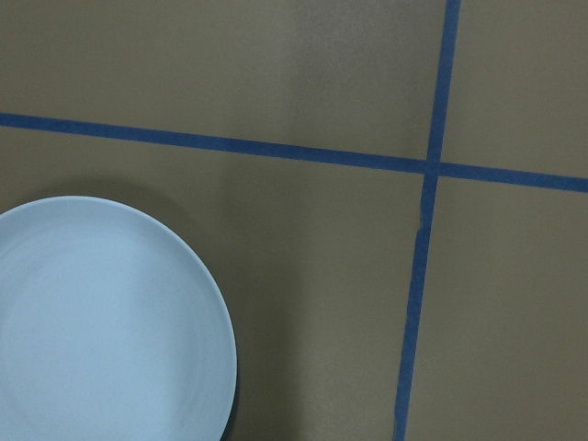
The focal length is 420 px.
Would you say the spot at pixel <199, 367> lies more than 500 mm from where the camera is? No.
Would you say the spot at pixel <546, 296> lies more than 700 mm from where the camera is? No.
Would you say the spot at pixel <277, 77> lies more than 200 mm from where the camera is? Yes.
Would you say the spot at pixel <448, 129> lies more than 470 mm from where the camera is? No.
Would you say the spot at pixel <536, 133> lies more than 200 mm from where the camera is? Yes.
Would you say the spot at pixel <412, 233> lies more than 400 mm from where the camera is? No.
